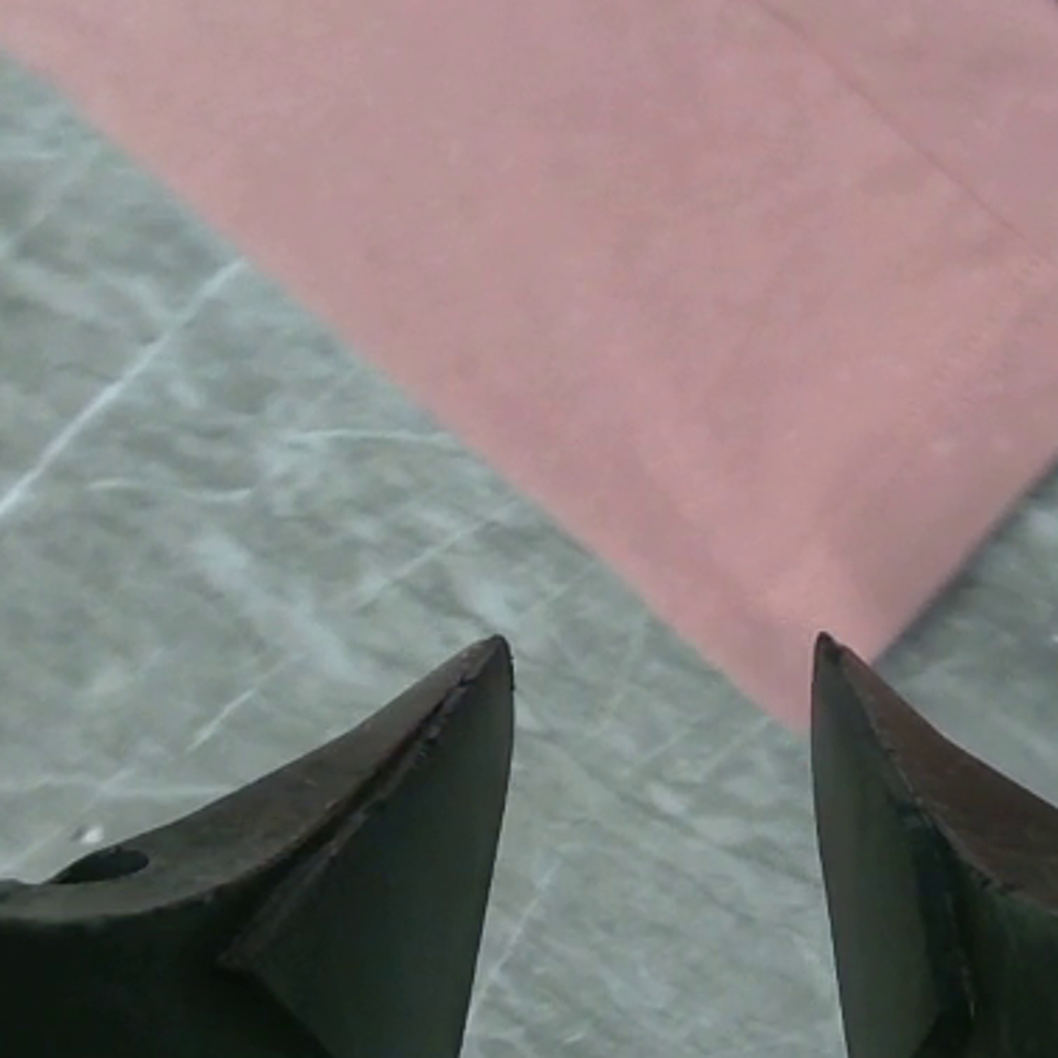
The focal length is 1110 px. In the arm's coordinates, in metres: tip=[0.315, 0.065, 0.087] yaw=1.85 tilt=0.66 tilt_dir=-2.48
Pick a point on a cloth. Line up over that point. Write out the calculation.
Cloth: pixel (719, 183)
Going straight down, the gripper lands at: (777, 526)
Offset right in the picture ≈ -0.011 m
Offset up in the picture ≈ 0.064 m
Picture right, in the arm's axes = (cos(yaw), sin(yaw)) = (cos(1.85), sin(1.85)) = (-0.276, 0.961)
Picture up, in the arm's axes = (-sin(yaw), cos(yaw)) = (-0.961, -0.276)
Move = offset right × picture right + offset up × picture up = -0.011 × (-0.276, 0.961) + 0.064 × (-0.961, -0.276) = (-0.058, -0.028) m
New position = tip + move = (0.315, 0.065) + (-0.058, -0.028) = (0.257, 0.037) m
Length of the move = √((-0.058)² + (-0.028)²) = 0.064 m
Lined up before moving (within 0.02 m)? 0.064 ≥ 0.02, so no
